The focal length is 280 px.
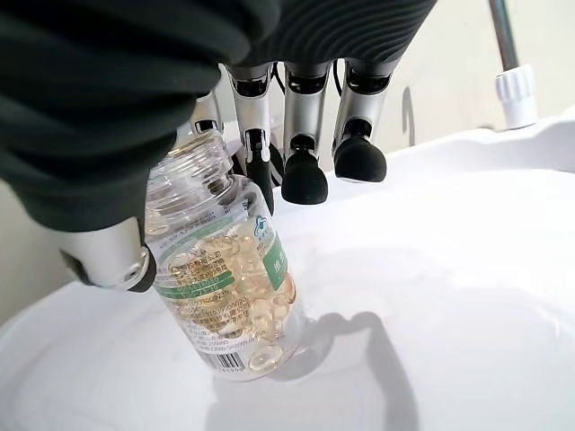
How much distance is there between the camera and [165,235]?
0.079m

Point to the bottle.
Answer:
(229, 287)

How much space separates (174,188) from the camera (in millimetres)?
77
